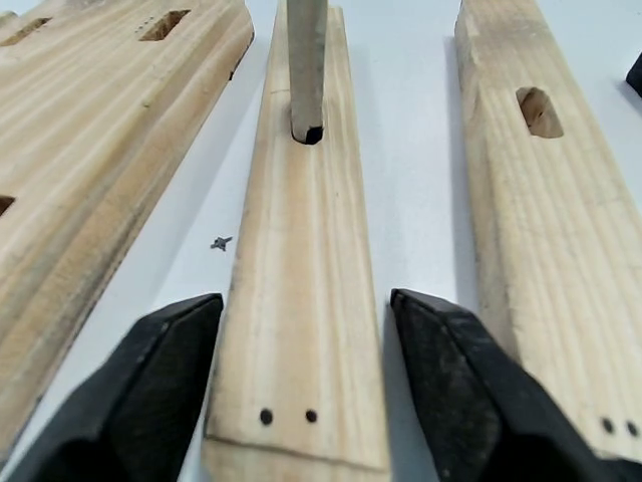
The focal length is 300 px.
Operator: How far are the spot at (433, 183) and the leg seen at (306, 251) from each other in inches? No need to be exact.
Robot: 3 inches.
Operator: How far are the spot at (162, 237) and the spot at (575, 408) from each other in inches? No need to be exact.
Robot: 5 inches.
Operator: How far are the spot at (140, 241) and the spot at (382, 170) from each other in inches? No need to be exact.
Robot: 4 inches.
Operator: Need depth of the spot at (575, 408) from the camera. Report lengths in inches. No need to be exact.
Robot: 3 inches.
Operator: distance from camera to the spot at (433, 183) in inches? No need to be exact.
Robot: 5 inches.
